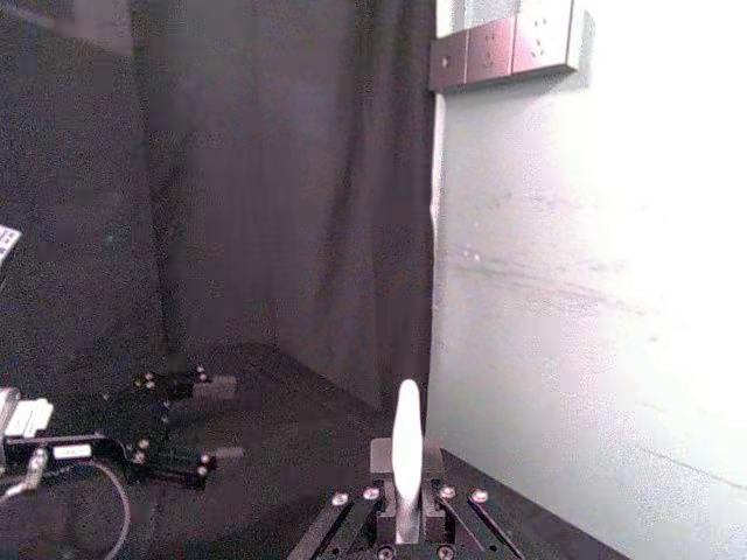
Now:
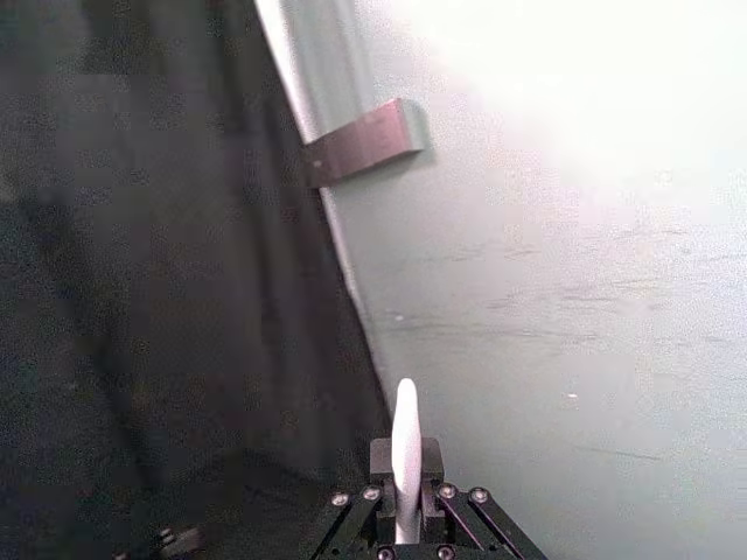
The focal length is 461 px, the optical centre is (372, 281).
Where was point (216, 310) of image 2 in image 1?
[288, 188]
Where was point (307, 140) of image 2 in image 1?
[443, 32]
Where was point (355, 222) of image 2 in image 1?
[462, 140]
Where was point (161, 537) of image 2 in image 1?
[198, 372]
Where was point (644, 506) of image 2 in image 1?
[701, 535]
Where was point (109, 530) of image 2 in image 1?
[120, 371]
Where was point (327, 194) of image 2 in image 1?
[441, 102]
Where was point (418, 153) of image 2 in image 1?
[571, 73]
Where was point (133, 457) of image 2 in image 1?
[162, 310]
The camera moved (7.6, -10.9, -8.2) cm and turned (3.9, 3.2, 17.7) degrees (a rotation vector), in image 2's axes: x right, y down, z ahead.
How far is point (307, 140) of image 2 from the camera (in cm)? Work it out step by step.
Match in image 1: (443, 32)
Lens distortion: small
Corrected for the turn = (443, 32) rotated by (-3.9, -3.2, -17.7) degrees = (344, 66)
Parallax in y = 66 - 140 = -74 px
Pixels from centre = 66 - 281 = -215 px
Depth = (focal length × move down - pixels from centre × move ahead) / parallax = (461 × (-10.9) - (-215) × (-8.2)) / (-74) = (-5024.9 - 1763) / (-74) = -6787.9 / (-74) = 91.7 cm
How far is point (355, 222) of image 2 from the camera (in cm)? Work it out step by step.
Match in image 1: (462, 140)
Lens distortion: small
Corrected for the turn = (462, 140) rotated by (-3.9, -3.2, -17.7) degrees = (393, 158)
Parallax in y = 158 - 222 = -64 px
Pixels from centre = 158 - 281 = -123 px
Depth = (focal length × move down - pixels from centre × move ahead) / parallax = (461 × (-10.9) - (-123) × (-8.2)) / (-64) = (-5024.9 - 1008.6) / (-64) = -6033.5 / (-64) = 94.3 cm
